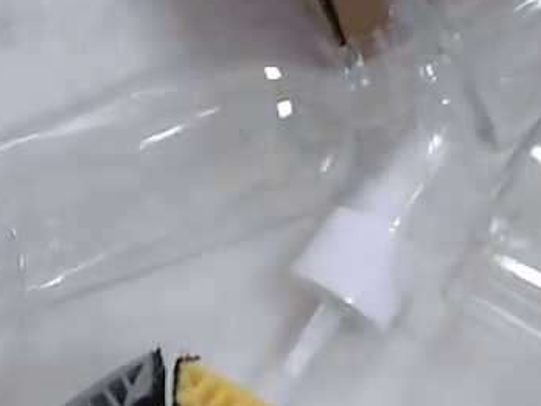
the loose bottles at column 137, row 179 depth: 169 millimetres
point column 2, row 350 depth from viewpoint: 167 millimetres
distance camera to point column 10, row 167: 181 millimetres
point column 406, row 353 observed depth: 139 millimetres
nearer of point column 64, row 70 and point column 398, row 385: point column 398, row 385
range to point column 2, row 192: 180 millimetres
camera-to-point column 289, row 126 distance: 161 millimetres
